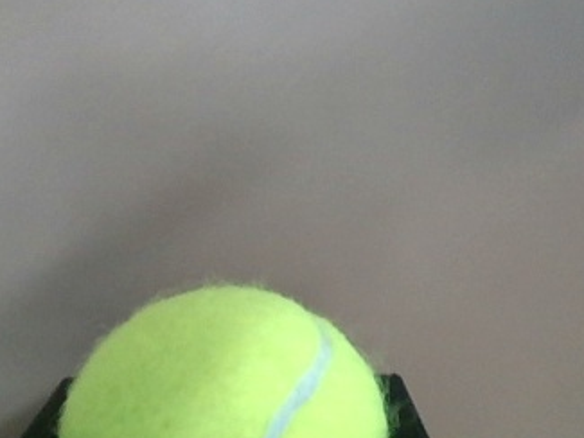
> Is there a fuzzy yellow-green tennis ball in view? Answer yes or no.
yes
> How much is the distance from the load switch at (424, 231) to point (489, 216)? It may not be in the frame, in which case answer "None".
None
